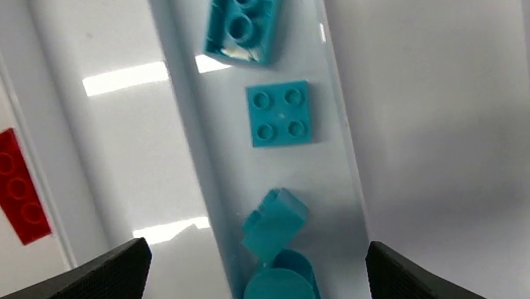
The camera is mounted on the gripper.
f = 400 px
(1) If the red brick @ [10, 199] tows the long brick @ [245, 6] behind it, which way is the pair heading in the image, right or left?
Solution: Left
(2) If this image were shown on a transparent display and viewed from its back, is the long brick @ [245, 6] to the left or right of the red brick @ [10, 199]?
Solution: Left
